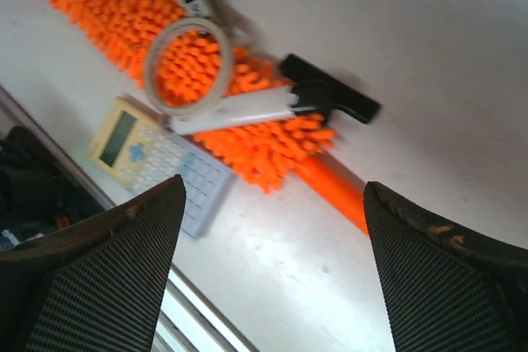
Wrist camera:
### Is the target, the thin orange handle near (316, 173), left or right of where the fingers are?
right

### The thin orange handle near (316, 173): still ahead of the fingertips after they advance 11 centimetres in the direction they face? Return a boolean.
false

